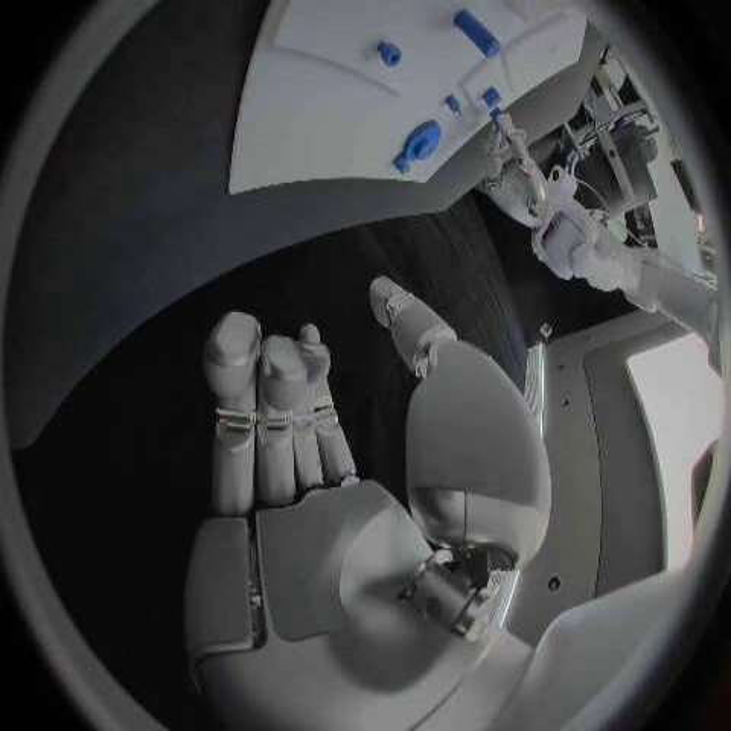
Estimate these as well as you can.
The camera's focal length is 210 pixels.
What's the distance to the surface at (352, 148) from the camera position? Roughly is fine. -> 18 cm.
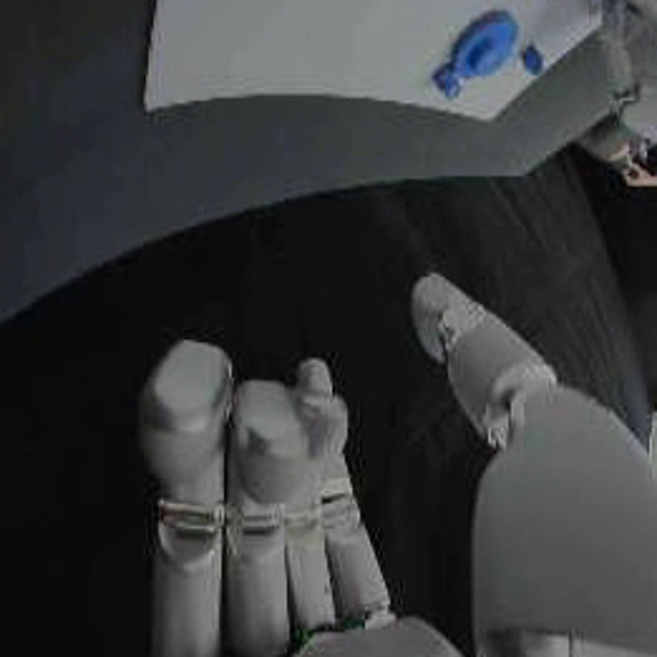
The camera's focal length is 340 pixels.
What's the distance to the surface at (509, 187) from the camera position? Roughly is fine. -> 129 cm.
